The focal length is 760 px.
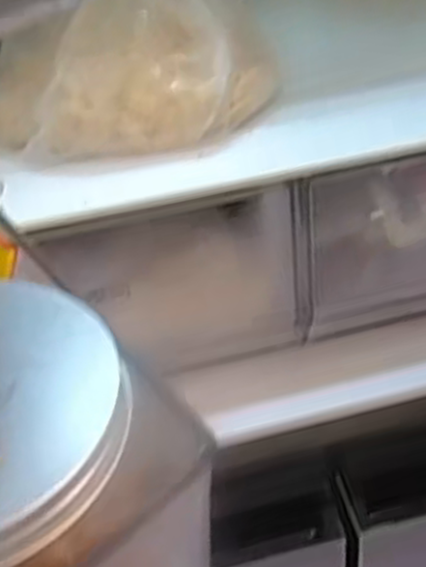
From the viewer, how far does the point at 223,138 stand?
24.01 inches

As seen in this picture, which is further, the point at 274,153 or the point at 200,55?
the point at 274,153

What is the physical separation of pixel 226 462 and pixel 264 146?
370mm

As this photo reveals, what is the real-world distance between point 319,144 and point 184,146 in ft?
0.399

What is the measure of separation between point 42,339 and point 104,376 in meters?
0.026

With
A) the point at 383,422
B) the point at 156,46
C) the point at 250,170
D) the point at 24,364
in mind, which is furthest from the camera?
the point at 383,422

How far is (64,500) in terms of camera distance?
7.79 inches

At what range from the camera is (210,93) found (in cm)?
57.9

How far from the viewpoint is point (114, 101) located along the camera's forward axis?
58.1cm

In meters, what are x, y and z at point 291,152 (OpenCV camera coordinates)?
(0.066, -0.111, 0.641)

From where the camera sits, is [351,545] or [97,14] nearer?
[97,14]

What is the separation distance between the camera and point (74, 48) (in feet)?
1.863

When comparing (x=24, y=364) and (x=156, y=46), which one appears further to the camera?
(x=156, y=46)

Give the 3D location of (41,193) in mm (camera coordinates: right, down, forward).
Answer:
(-128, -67, 580)

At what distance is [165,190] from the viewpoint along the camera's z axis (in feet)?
1.998

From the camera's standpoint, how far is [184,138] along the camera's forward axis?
592 mm

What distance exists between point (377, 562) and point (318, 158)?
0.908 m

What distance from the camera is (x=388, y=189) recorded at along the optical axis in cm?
65.3

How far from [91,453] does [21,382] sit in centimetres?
3.3

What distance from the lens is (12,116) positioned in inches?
24.38

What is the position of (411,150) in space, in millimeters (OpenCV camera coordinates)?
(167, -113, 637)

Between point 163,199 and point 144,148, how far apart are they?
4.3 cm

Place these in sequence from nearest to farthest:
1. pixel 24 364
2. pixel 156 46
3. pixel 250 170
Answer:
pixel 24 364 < pixel 156 46 < pixel 250 170
